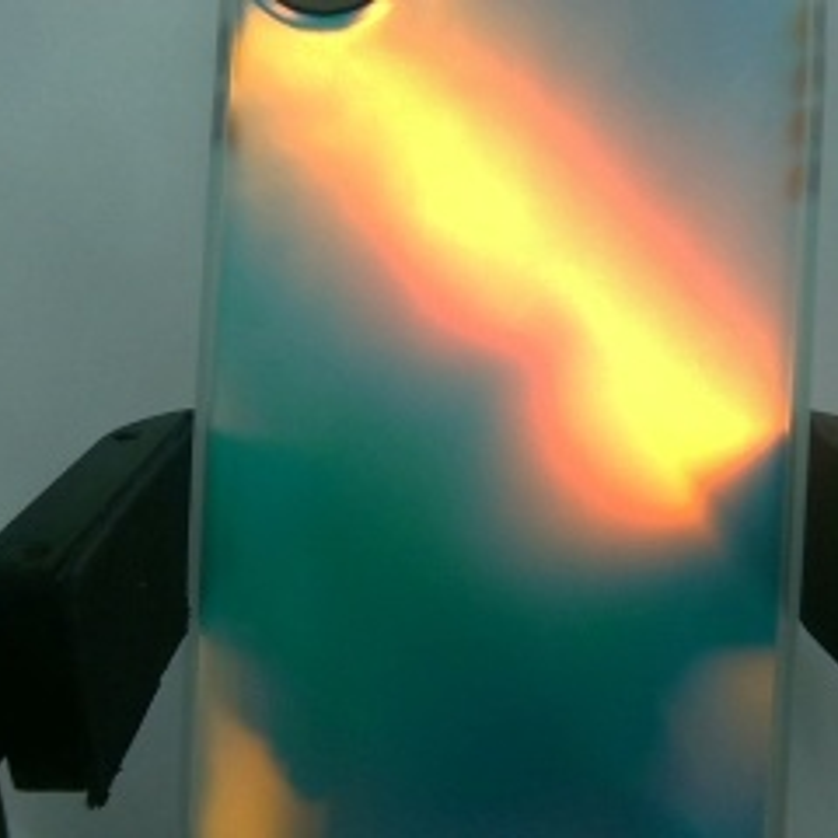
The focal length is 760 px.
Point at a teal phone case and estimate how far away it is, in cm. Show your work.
Pixel: (501, 434)
Opposite edges: (204, 413), (801, 423)
Apparent span = sqrt((801 - 204)**2 + (423 - 413)**2) = 597 px
True span ~ 6.4 cm
Distance from the camera = focal length * true span / apparent span = 760 * 6.4 / 597 = 8.1 cm
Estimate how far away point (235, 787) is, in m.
0.081
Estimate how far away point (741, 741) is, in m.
0.080
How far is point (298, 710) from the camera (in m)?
0.081
